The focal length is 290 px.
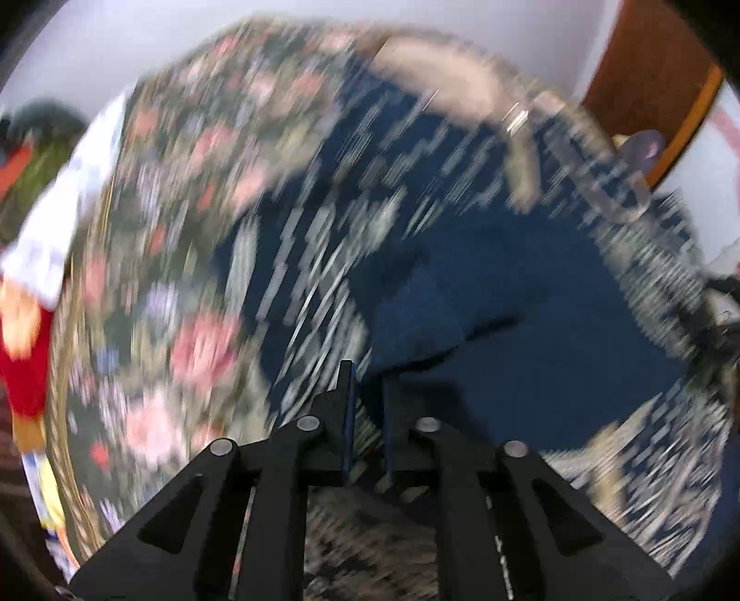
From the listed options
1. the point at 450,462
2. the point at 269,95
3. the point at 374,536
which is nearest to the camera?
the point at 450,462

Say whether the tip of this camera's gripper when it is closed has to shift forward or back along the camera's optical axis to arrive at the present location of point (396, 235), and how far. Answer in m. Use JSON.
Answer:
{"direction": "forward", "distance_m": 0.046}

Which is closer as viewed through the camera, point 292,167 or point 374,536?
point 374,536

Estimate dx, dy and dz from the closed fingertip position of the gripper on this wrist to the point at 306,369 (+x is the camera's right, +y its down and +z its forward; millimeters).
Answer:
(-38, 8, 35)

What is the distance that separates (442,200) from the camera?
0.176 metres

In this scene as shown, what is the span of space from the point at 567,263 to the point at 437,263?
0.296ft

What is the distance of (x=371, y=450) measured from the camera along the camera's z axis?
0.481 feet

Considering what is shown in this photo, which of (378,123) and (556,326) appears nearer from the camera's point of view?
(556,326)

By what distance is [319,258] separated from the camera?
180 millimetres

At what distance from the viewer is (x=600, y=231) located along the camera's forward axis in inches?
6.74

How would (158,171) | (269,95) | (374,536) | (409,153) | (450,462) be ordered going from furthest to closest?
(269,95) > (158,171) > (409,153) > (374,536) > (450,462)

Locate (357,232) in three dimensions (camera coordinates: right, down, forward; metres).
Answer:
(-0.007, -0.042, 0.179)

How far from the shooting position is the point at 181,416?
6.31 inches

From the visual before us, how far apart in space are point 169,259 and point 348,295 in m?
0.163

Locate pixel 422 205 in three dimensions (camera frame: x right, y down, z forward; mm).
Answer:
(35, -61, 176)

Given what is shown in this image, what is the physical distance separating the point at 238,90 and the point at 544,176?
0.400m

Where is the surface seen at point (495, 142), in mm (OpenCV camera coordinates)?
(99, -122, 182)

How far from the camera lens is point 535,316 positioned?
0.449 ft

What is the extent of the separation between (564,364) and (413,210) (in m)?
0.132

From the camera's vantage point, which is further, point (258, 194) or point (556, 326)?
point (258, 194)

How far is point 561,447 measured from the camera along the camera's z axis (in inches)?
4.60

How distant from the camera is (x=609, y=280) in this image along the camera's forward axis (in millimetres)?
145

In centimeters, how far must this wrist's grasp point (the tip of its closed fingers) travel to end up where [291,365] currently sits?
6.0

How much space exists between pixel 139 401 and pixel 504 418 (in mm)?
245

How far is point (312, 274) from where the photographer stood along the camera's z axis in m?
0.178

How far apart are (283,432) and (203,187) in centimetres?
23.0

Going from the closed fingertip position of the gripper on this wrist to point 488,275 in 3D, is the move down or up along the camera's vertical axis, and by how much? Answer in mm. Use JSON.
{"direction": "up", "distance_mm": 47}
